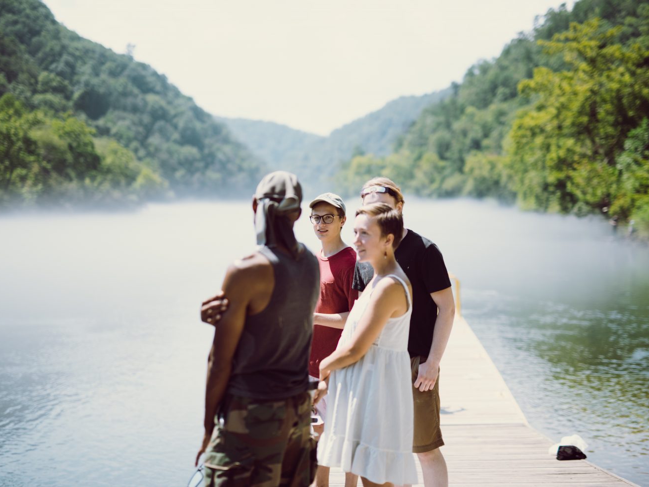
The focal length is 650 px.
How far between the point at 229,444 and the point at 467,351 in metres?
6.98

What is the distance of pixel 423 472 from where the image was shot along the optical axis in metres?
3.10

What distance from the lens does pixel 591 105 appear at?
35.1 meters

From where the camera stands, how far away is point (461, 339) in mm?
9429

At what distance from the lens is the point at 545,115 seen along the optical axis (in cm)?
3684

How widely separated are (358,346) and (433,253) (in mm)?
713

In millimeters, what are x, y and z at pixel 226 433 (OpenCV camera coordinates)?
(-310, 601, 2051)

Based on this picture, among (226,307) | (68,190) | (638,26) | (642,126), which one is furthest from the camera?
(68,190)

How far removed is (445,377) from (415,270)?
4611 millimetres

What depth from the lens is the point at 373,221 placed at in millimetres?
2514

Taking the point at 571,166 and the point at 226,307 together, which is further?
the point at 571,166

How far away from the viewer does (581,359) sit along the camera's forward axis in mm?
11740

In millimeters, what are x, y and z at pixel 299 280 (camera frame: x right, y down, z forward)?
(-81, 122, 2111)

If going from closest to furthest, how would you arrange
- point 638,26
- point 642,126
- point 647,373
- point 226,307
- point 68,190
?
point 226,307 < point 647,373 < point 642,126 < point 638,26 < point 68,190

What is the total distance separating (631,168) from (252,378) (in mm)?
34458

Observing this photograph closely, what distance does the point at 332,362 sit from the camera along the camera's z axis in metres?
2.53

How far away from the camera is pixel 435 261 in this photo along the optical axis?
2965 millimetres

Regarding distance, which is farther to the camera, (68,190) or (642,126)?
(68,190)

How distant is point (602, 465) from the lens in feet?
22.0

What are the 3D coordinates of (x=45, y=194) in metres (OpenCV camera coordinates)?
(-28.31, -4.95, 65.82)

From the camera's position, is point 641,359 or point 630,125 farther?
point 630,125

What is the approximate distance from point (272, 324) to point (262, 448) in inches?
15.5

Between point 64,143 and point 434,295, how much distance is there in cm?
7400
